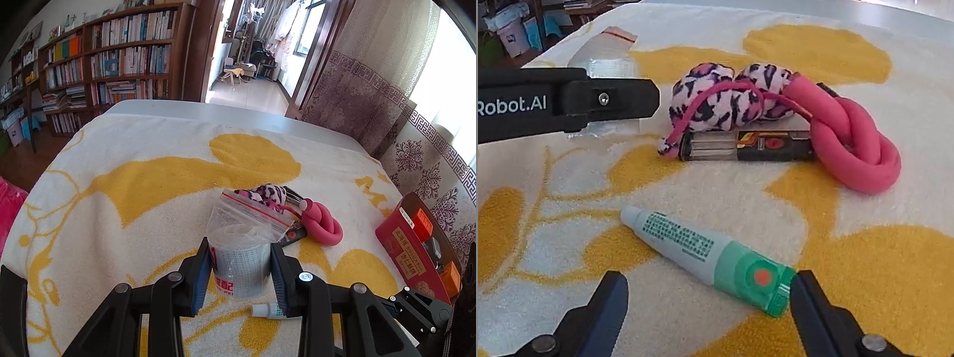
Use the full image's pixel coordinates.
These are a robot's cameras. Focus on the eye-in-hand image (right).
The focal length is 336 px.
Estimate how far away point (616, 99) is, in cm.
13.7
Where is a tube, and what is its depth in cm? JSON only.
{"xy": [709, 251], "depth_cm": 14.8}
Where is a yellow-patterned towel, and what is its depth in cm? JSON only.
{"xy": [878, 283], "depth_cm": 13.5}
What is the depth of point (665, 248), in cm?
15.7
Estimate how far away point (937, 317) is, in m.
0.12
